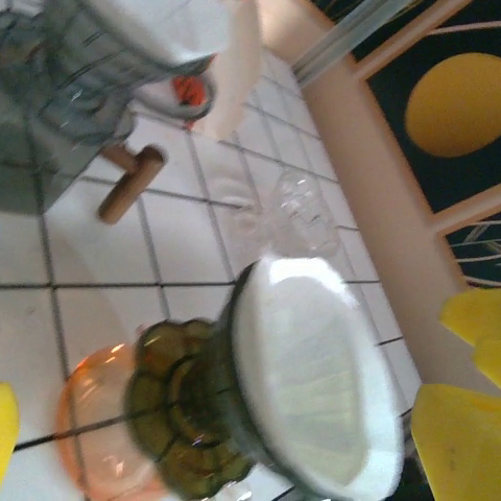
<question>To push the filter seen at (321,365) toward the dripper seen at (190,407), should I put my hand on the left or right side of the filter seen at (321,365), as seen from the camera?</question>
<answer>Right</answer>
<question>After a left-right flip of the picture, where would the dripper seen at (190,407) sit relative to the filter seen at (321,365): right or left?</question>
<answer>Right</answer>
